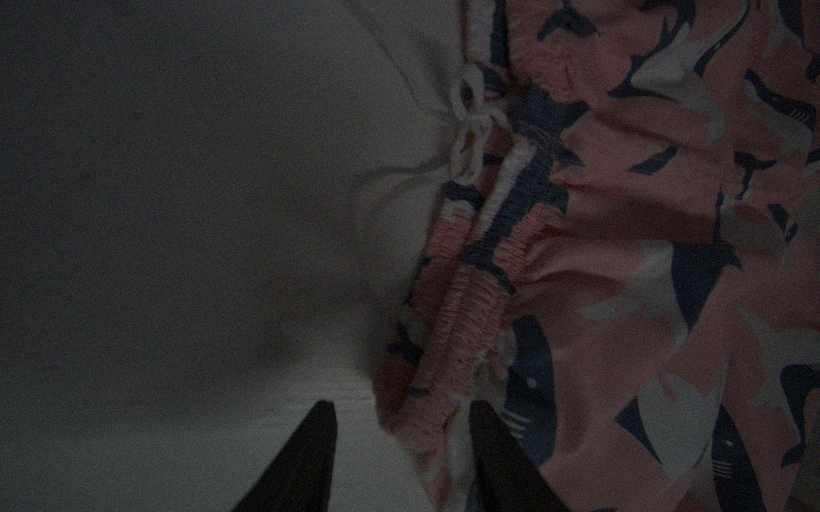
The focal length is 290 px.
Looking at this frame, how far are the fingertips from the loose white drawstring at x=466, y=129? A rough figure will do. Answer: Approximately 105 millimetres.
